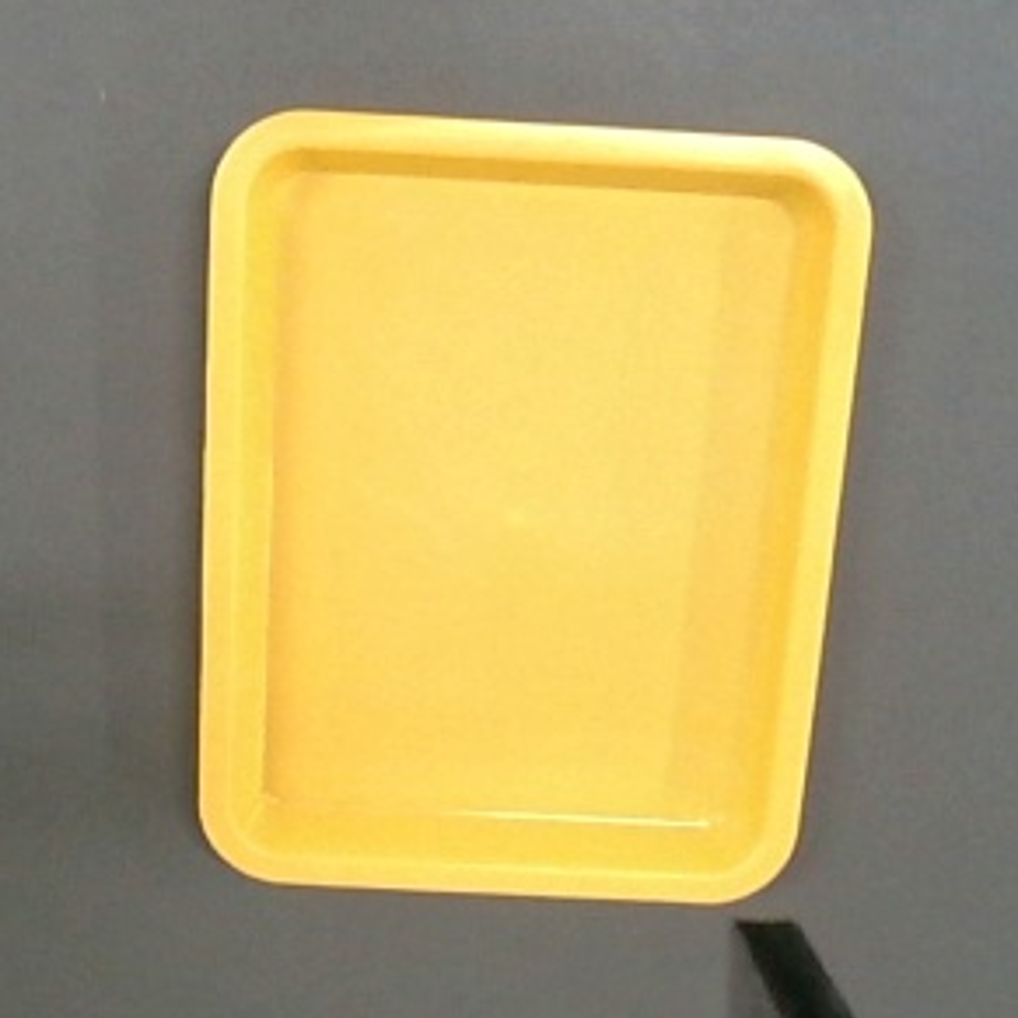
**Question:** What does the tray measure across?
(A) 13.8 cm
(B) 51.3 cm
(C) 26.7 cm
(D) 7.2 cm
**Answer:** (C) 26.7 cm

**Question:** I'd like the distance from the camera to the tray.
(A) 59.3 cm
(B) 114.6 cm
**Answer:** (A) 59.3 cm

